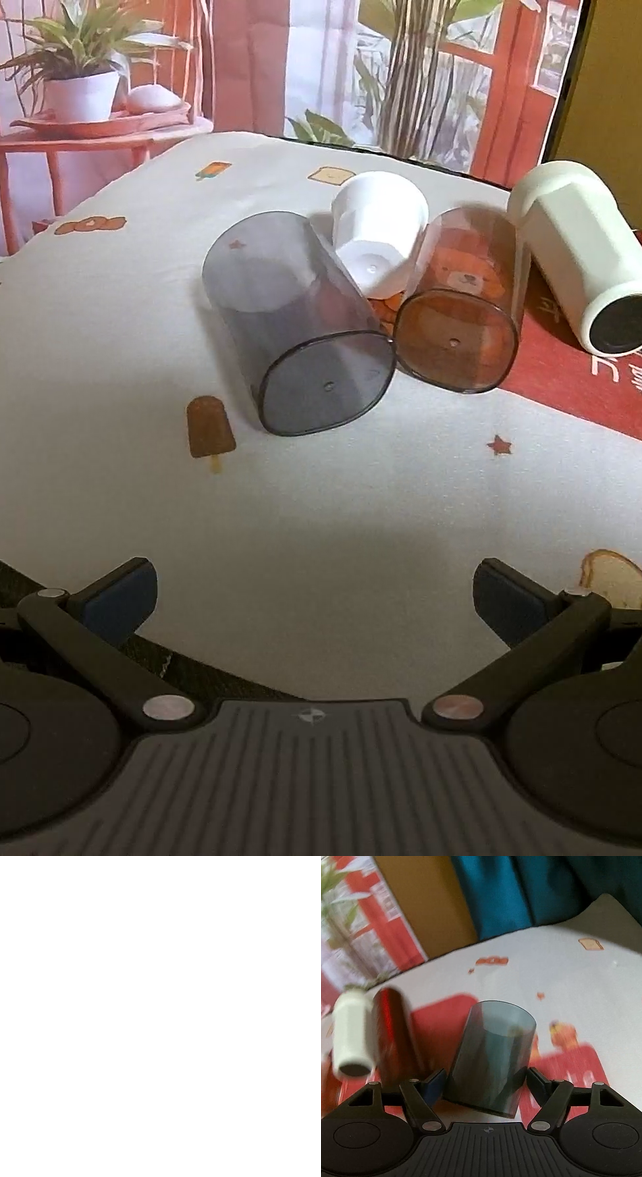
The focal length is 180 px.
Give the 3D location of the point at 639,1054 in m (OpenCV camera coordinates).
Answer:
(0.158, 0.035, 0.131)

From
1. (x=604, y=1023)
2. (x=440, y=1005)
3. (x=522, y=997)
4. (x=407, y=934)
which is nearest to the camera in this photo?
(x=604, y=1023)

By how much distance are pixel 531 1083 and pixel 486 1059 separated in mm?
34

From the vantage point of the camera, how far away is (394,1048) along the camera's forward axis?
0.167m

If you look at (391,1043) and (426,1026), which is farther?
(426,1026)

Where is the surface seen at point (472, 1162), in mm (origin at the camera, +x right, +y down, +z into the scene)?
(-3, 39, 38)

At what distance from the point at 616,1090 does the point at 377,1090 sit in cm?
18.2

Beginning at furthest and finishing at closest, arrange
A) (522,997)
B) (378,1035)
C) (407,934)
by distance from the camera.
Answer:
(407,934)
(522,997)
(378,1035)

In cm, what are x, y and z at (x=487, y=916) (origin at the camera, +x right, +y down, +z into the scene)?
(0.9, -19.6, 31.9)

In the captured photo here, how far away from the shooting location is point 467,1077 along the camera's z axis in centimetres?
10.7

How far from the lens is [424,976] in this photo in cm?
33.1

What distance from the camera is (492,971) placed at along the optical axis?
27.3cm

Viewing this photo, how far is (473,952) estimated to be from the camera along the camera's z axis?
0.327m

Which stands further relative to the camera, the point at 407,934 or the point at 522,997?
the point at 407,934

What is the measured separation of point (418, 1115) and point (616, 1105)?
86 millimetres

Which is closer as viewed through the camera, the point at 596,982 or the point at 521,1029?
the point at 521,1029

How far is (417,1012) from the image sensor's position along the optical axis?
0.271m

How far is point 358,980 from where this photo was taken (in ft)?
1.847

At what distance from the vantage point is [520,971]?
25.4 centimetres

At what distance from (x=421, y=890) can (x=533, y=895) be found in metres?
0.259

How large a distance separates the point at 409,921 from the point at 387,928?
3.10 inches

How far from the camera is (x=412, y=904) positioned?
401mm

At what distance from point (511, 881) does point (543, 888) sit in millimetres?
58
